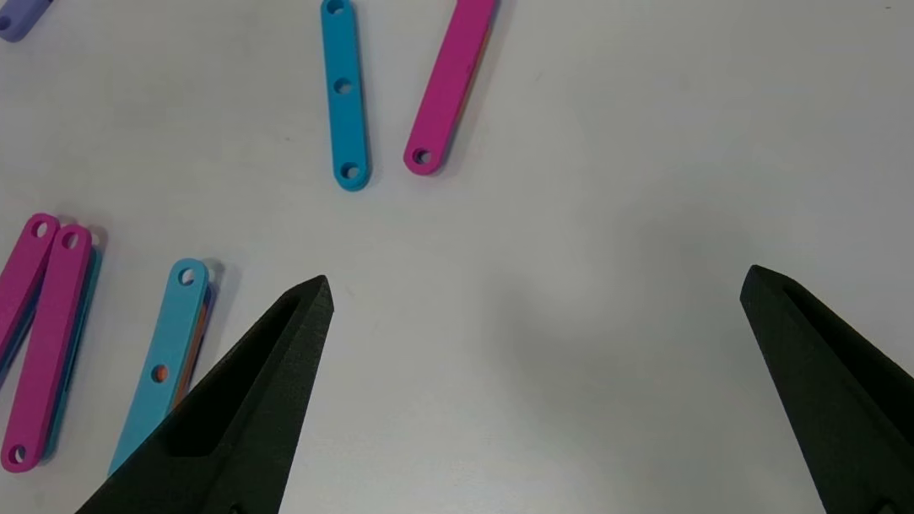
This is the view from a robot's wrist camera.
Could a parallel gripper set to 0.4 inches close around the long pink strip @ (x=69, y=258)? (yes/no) No
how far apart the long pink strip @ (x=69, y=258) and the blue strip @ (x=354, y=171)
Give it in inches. Around 6.2 inches, point to point.
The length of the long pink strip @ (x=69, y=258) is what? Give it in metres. Roughly 0.128 metres at its longest.
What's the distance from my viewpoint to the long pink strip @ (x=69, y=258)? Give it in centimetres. Depth: 28.9 centimetres.
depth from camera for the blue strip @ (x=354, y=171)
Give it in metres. Depth: 0.290 metres.
